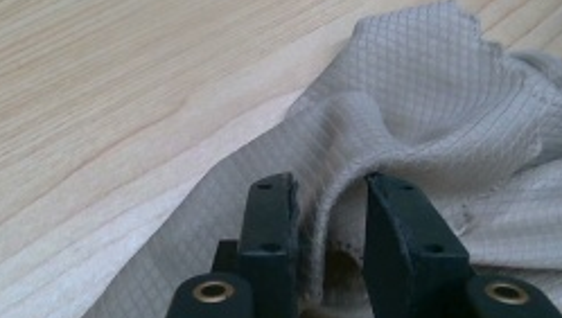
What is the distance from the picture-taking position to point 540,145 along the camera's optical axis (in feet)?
0.41

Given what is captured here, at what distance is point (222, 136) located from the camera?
0.16 metres

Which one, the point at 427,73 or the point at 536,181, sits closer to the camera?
the point at 536,181

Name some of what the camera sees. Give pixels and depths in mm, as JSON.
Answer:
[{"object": "cloth", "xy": [479, 143], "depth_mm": 119}]

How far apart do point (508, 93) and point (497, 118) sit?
1.3 cm

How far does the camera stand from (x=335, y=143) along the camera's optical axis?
12.1 centimetres

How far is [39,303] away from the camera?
0.13 metres

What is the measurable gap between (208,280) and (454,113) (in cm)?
9.1

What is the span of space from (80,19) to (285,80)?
8.2cm

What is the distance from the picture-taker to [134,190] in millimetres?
153

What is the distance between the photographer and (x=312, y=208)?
107 mm

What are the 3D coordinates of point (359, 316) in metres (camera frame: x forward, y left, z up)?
(0.106, -0.017, -0.035)

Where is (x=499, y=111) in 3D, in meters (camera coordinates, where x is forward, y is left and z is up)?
(0.129, -0.058, 0.012)

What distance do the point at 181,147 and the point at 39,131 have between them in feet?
0.15

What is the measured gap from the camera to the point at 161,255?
0.353 ft

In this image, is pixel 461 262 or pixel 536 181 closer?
pixel 461 262

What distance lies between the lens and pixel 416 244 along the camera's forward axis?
2.81 inches
